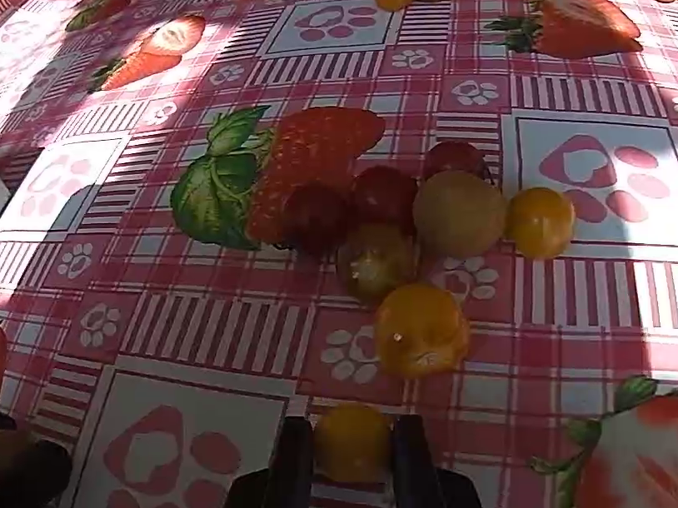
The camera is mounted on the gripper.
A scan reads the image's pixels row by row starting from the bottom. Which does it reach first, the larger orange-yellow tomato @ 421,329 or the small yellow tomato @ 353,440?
the small yellow tomato

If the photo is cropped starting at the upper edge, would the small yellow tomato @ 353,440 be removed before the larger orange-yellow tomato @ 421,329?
no

